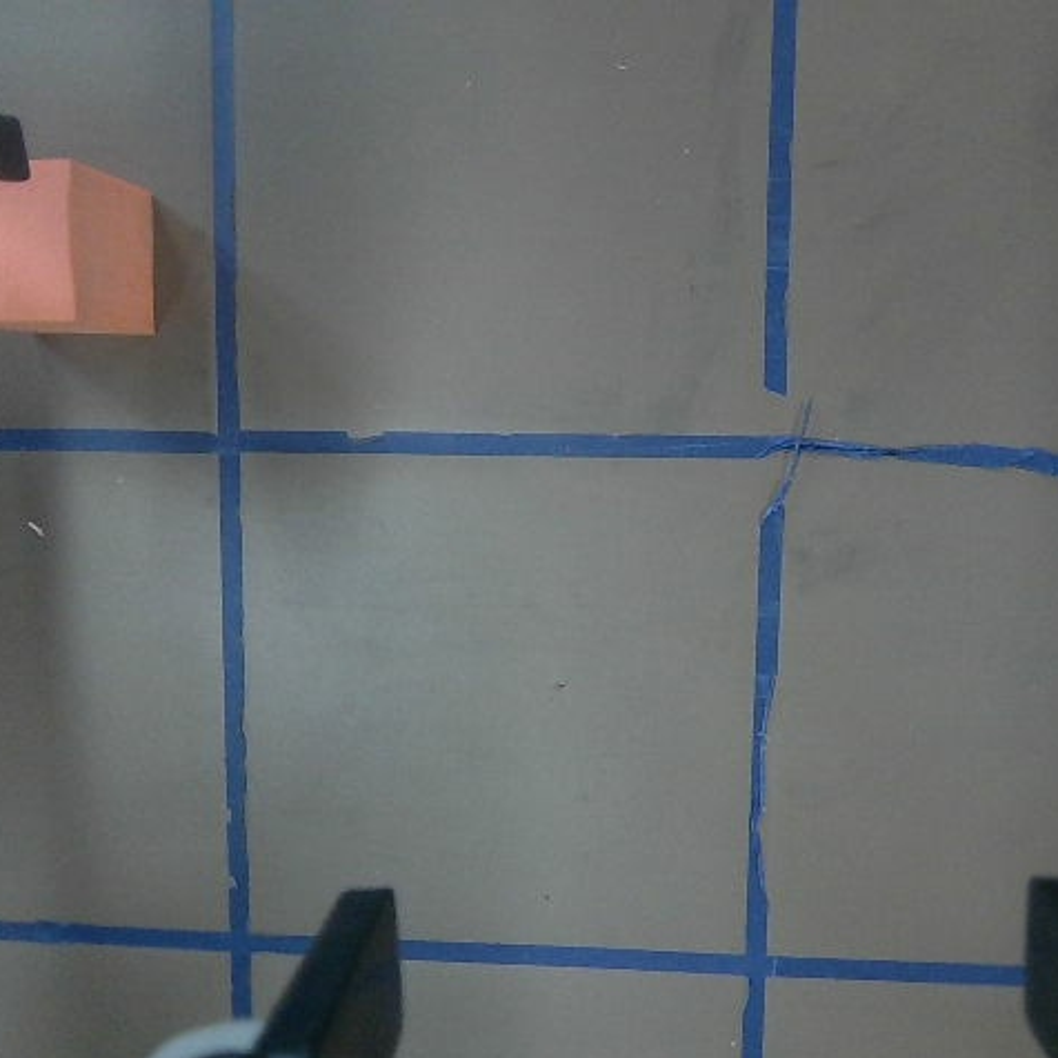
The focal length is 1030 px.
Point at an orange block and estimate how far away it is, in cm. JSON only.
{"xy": [50, 254], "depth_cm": 40.4}
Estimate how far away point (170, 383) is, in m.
0.468
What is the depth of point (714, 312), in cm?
44.9
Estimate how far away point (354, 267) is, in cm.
45.7
